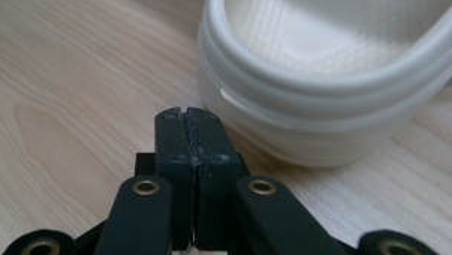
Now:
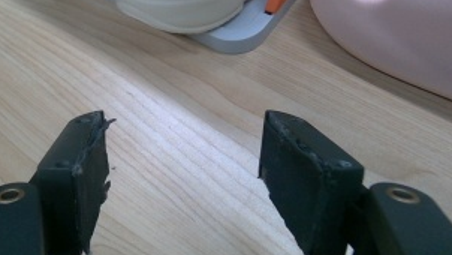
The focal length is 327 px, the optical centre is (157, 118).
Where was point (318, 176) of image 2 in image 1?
on the gripper
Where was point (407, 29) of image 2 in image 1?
out of view
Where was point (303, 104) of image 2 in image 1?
out of view
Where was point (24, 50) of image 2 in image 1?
[128, 55]
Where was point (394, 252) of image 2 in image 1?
on the gripper
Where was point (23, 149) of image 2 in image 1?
hidden
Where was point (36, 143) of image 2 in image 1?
hidden
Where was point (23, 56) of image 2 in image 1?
[127, 64]
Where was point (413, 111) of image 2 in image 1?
out of view
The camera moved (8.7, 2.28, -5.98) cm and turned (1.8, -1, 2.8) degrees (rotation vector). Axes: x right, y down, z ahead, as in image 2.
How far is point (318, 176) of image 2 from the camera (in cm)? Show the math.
In image 1: it moves with the camera, so can't triangulate
Estimated depth ≈ 7.1 cm
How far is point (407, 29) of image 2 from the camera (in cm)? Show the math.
In image 1: out of view, so can't triangulate
Estimated depth ≈ 14.8 cm
